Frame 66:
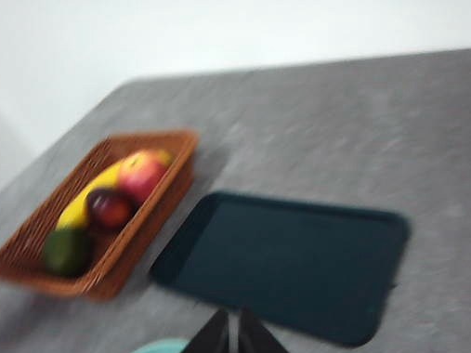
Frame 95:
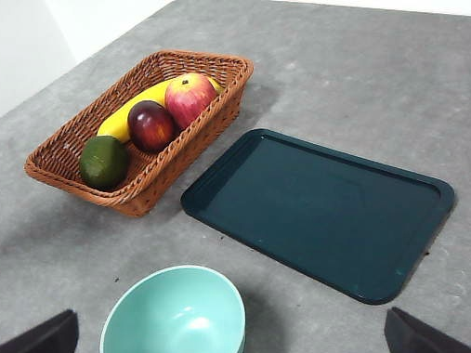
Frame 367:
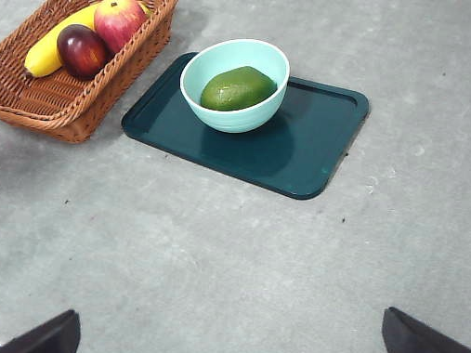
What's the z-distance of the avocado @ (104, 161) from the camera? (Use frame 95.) About 51.0 centimetres.
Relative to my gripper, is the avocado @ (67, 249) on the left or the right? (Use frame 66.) It's left for the avocado @ (67, 249).
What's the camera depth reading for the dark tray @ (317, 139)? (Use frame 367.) Estimated at 46.6 centimetres.
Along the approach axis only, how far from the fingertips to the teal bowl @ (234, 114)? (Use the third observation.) 33.8 centimetres or so.
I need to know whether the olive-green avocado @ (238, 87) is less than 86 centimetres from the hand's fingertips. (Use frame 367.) yep
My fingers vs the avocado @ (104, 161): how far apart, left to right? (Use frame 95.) About 15.4 centimetres left.
